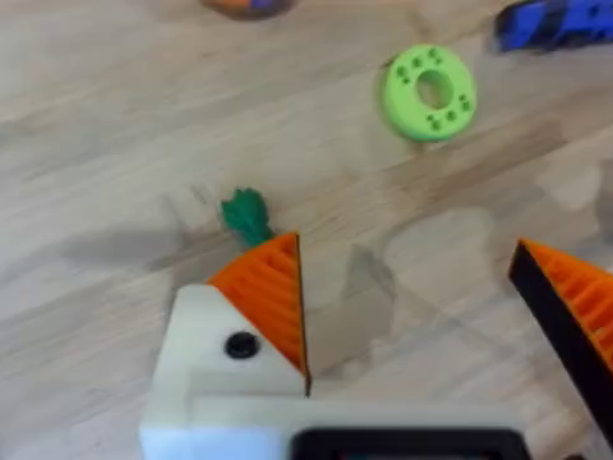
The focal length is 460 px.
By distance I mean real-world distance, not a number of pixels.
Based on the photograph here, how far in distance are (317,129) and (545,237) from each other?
0.820 ft

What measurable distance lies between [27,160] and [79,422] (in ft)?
0.651

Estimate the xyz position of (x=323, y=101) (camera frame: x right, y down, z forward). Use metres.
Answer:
(0.015, -0.115, 0.418)

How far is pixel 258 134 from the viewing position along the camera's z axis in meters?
0.398

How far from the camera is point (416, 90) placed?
0.441 metres

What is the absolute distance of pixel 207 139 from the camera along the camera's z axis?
38.6cm

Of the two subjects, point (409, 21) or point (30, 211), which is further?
point (409, 21)

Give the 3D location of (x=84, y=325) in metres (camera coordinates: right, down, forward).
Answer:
(-0.165, 0.071, 0.345)

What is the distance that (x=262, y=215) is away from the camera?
0.373m

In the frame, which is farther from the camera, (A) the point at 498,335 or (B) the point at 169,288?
(A) the point at 498,335

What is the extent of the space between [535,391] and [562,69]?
32.9 centimetres

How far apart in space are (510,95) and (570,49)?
0.099 metres

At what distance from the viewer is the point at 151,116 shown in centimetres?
37.7

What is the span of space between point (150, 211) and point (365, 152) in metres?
0.194

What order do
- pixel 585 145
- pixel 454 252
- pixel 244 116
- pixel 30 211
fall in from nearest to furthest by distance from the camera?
pixel 30 211 < pixel 244 116 < pixel 454 252 < pixel 585 145

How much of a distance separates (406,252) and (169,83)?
25.0 cm

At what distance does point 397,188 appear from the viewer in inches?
16.74

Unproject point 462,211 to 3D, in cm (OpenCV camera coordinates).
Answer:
(14.7, -1.7, 43.9)

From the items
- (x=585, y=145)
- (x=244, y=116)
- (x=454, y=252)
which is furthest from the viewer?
(x=585, y=145)

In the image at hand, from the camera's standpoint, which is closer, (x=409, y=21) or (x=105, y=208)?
(x=105, y=208)

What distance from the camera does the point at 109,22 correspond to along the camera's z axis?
14.94 inches

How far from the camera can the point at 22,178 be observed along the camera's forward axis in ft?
1.138

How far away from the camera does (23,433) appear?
1.071 ft
